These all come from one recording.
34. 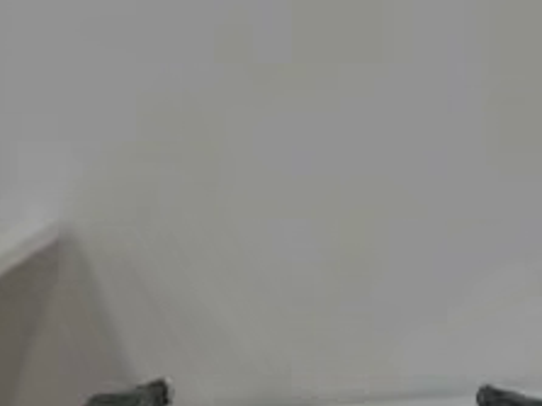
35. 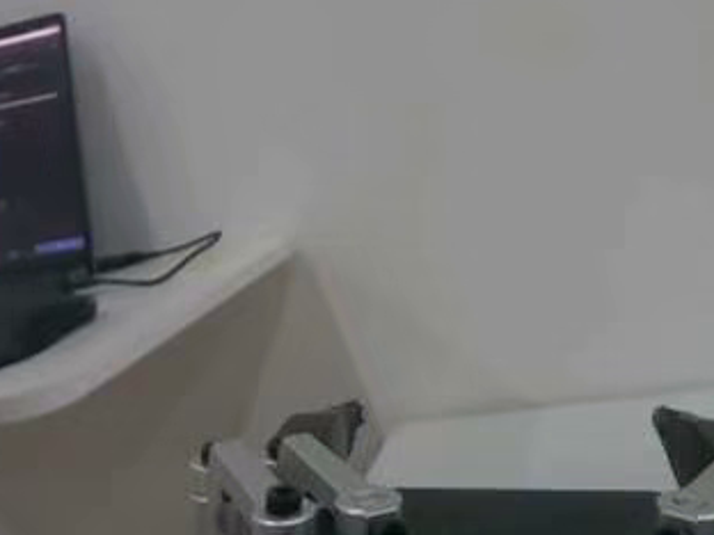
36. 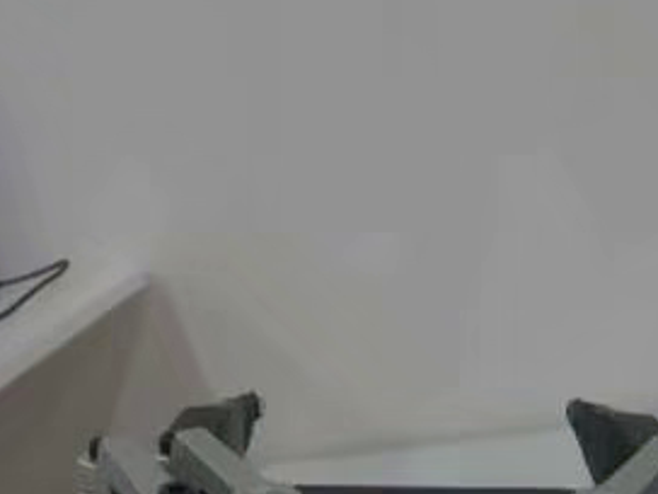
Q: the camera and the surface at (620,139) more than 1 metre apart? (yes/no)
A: No
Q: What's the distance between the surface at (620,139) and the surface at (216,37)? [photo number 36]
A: 0.349 metres
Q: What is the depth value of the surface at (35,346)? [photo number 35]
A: 0.527 metres
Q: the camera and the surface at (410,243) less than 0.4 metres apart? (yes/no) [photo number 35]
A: No
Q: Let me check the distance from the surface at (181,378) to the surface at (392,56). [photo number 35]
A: 0.402 metres
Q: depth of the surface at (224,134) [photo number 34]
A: 0.699 metres
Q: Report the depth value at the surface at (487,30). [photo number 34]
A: 0.645 metres
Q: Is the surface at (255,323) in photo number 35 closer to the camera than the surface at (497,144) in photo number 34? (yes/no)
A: No
